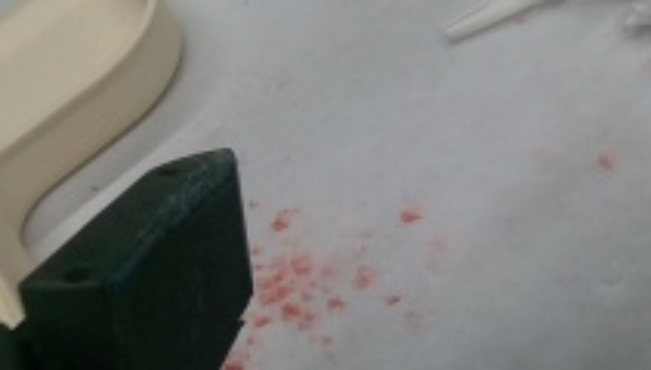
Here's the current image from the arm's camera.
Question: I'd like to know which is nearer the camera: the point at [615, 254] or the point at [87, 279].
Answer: It looks like the point at [87, 279] is nearer.

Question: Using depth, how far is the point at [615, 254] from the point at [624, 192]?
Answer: Around 1.5 centimeters.

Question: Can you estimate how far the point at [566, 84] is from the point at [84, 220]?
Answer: Estimated: 13.1 centimeters.

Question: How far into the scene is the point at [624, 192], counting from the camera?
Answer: The camera is 13.5 centimeters from the point at [624, 192].

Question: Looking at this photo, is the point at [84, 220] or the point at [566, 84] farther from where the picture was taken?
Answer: My answer is the point at [84, 220].

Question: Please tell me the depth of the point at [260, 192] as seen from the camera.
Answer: About 17.6 centimeters from the camera.

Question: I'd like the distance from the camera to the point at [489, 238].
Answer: Depth: 14.2 centimeters.

